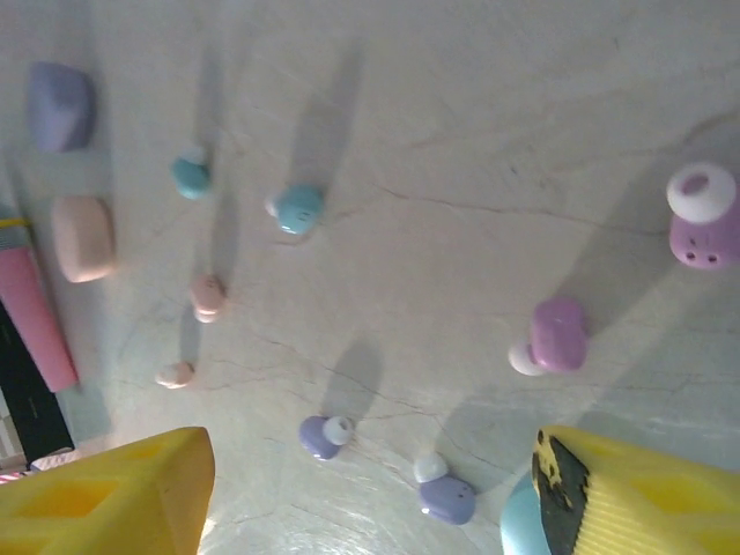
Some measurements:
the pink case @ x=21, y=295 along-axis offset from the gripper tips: 28.1 cm
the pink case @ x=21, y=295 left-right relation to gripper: Left
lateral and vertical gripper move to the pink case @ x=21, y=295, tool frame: Left 30.6 cm, then down 11.6 cm
